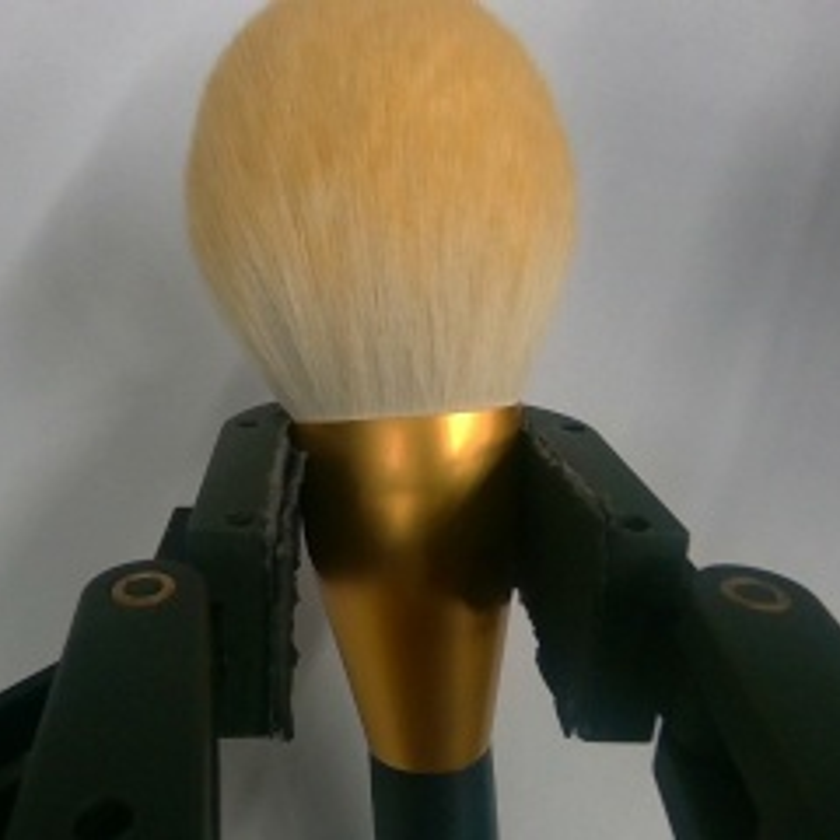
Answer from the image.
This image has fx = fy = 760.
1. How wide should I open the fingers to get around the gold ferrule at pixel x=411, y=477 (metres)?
roughly 0.020 metres
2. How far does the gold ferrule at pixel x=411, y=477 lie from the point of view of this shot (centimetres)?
roughly 7.9 centimetres
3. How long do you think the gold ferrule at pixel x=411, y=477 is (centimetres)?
roughly 3.9 centimetres
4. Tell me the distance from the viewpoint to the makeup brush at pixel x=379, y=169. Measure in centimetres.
roughly 6.9 centimetres
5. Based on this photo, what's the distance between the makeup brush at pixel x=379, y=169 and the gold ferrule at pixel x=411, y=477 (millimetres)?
roughly 31 millimetres
